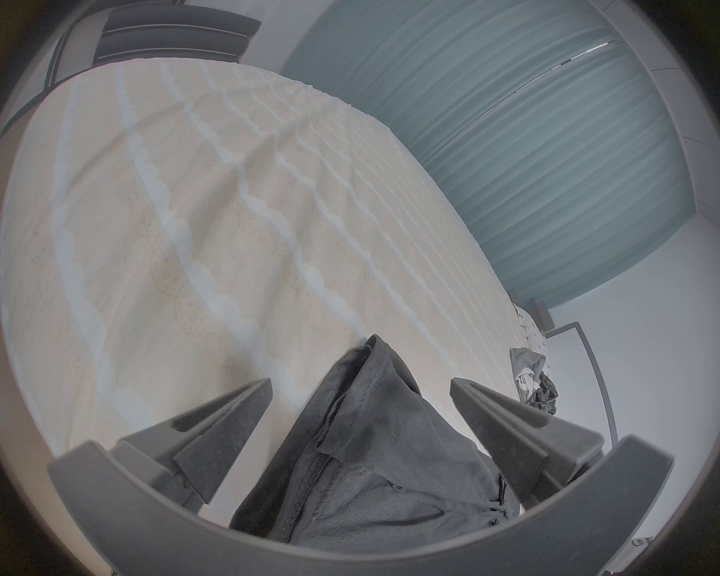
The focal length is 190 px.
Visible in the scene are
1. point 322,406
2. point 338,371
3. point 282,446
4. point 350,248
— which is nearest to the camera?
point 282,446

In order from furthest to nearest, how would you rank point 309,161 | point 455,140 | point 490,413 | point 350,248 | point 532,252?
1. point 532,252
2. point 455,140
3. point 309,161
4. point 350,248
5. point 490,413

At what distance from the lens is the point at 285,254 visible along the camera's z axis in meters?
0.15

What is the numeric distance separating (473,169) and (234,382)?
1.64 m

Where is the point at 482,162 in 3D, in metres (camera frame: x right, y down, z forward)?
(0.872, -0.888, 1.081)

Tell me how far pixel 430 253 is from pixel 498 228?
134.7 centimetres

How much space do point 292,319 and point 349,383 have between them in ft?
0.20

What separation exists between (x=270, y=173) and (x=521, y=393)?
2.801 ft

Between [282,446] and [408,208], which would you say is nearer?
[282,446]

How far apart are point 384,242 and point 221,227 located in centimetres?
20.1

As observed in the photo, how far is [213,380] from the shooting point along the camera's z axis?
0.271ft

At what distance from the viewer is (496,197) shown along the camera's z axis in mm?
1160

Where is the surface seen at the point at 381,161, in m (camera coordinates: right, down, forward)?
(0.062, -0.334, 0.457)

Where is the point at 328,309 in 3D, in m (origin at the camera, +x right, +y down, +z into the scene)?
(-0.024, 0.017, 0.158)

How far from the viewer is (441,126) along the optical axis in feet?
3.46

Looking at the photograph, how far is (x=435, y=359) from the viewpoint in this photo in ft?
0.75

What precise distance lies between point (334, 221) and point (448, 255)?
1.186 feet

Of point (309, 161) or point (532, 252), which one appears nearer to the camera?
point (309, 161)

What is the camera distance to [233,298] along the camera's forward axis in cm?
11.0

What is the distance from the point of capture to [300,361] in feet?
0.40

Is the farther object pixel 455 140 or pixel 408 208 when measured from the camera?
pixel 455 140

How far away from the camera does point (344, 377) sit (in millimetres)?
131

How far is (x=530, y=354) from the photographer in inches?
21.07
